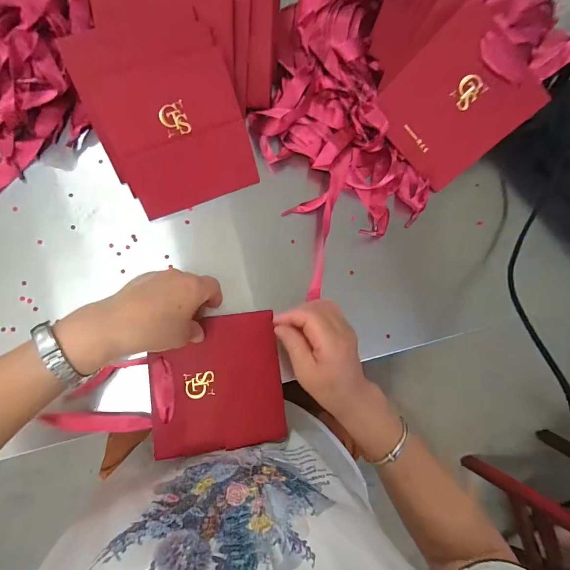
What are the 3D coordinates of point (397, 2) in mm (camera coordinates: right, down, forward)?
(135, -344, 408)

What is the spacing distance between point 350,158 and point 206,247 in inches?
8.19

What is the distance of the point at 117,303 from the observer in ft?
0.809

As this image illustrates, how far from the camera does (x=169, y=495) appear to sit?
0.272m

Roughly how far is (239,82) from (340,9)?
14.7 centimetres

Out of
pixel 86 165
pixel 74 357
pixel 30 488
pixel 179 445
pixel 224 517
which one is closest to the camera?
pixel 74 357

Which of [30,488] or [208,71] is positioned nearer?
[208,71]

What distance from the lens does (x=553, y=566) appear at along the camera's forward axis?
3.100 ft

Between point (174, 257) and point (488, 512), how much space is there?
134.2cm

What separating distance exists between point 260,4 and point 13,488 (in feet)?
4.470

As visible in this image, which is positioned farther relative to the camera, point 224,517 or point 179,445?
point 179,445

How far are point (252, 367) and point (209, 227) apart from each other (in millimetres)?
174

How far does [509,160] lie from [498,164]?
0.53 inches

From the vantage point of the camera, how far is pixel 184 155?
357 millimetres

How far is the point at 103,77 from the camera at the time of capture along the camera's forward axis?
311 mm

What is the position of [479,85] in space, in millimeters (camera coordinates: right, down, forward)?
(215, -222, 374)

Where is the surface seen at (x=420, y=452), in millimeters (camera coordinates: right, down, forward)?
(135, 169, 326)

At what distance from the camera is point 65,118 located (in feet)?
1.216

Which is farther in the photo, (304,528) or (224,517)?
(224,517)

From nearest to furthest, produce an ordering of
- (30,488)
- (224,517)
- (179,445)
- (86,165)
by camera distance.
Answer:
1. (224,517)
2. (179,445)
3. (86,165)
4. (30,488)

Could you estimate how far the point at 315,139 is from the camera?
1.295 ft

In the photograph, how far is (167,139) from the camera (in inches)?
13.51

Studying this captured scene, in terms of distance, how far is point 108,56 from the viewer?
31.0 centimetres
